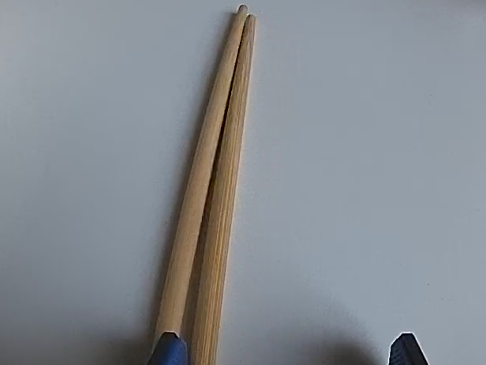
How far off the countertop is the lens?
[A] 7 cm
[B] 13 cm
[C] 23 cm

[B]

